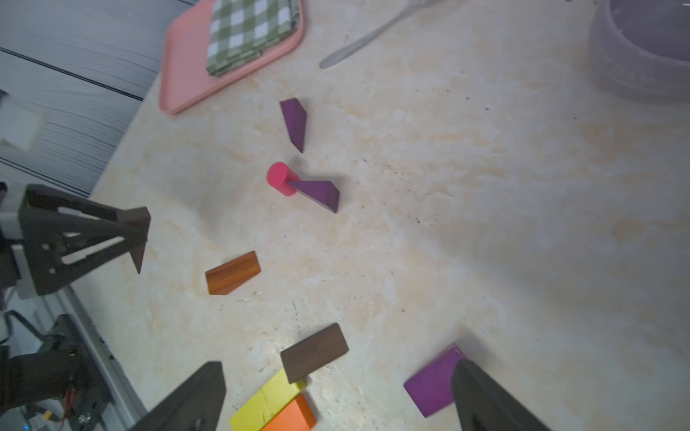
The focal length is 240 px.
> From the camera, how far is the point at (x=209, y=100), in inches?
16.6
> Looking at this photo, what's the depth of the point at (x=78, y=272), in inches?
8.0
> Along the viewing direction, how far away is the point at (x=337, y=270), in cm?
26.5
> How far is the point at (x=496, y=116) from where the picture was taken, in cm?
23.9
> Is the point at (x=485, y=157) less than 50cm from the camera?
Yes.
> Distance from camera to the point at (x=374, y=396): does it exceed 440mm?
No.
